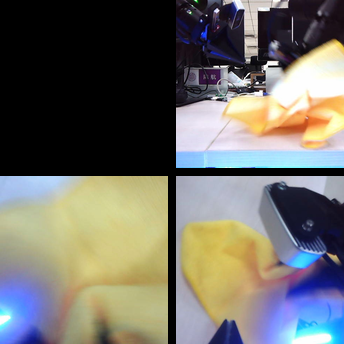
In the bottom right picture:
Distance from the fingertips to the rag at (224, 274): 15.7 cm.
